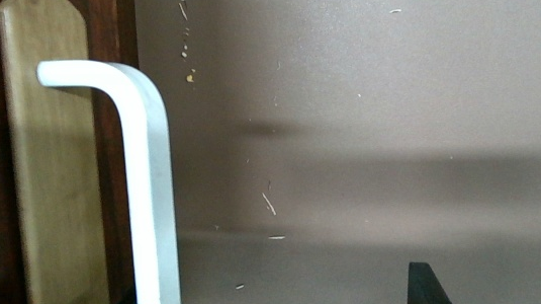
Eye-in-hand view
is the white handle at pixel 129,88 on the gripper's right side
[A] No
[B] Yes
[A] No

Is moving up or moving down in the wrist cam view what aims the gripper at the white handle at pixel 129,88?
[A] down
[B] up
[B] up

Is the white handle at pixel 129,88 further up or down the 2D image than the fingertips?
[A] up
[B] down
[A] up

